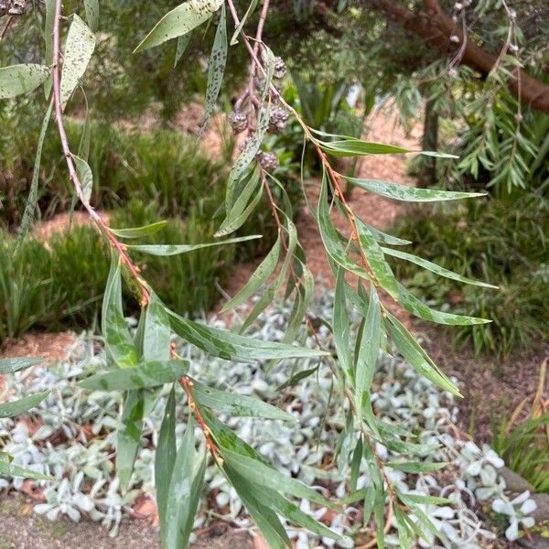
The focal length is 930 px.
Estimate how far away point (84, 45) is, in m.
0.552
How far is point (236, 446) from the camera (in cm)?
55.0
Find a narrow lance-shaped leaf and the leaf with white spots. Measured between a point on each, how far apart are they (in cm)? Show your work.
Narrow lance-shaped leaf: pixel (234, 342), depth ≈ 56.9 cm
Leaf with white spots: pixel (76, 57), depth ≈ 54.8 cm
Gap across the image ≈ 19.3 cm
Depth gap = 56.9 - 54.8 = 2.1 cm
Straight-line distance = √(gap across the image² + depth gap²) = √(19.3² + 2.1²) = 19.4 cm
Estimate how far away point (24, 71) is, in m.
0.555
